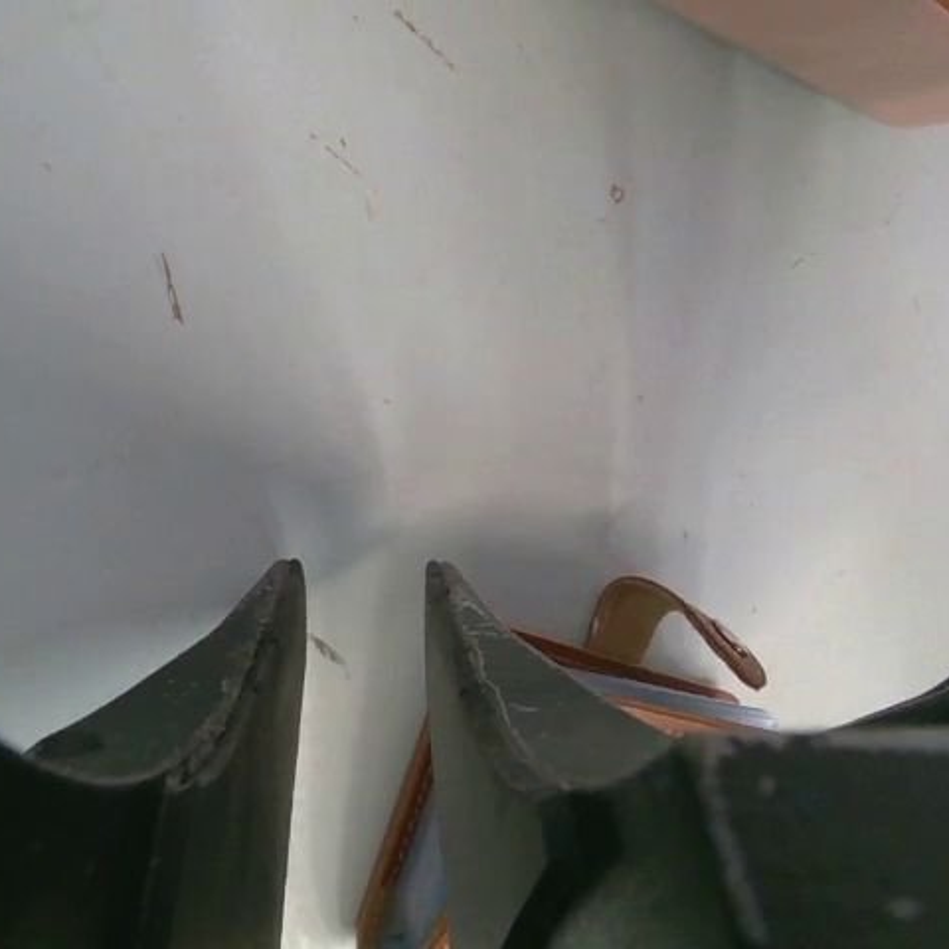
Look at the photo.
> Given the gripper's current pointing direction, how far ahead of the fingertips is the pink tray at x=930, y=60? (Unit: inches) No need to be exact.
4 inches.
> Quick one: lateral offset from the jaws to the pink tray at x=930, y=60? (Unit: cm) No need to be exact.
Right 13 centimeters.
